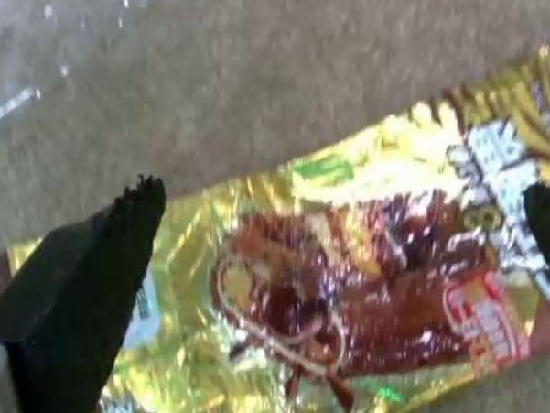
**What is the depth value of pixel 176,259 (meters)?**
Looks like 0.159 m.

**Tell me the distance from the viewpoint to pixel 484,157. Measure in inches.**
Depth: 6.1 in.

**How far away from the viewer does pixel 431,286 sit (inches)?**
Its depth is about 5.9 in.

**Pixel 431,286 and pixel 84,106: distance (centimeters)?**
About 14.9 cm, straight-line.

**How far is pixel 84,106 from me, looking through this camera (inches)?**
7.6 in or so.

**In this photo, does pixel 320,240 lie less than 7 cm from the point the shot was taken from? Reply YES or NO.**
NO

